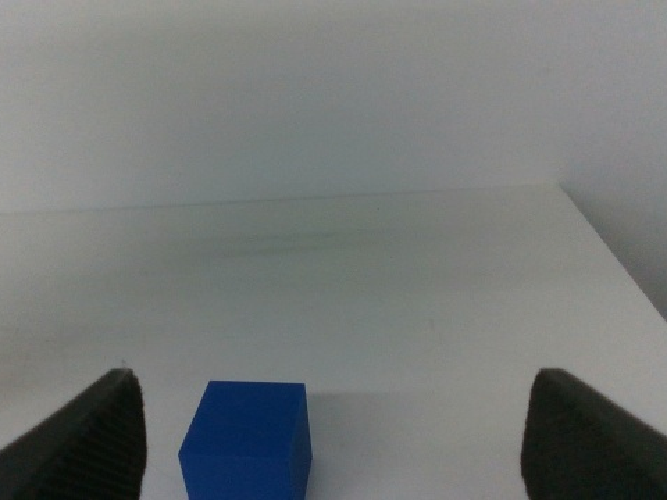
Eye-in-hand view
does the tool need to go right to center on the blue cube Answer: No.
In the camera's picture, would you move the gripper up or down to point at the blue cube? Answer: Down.
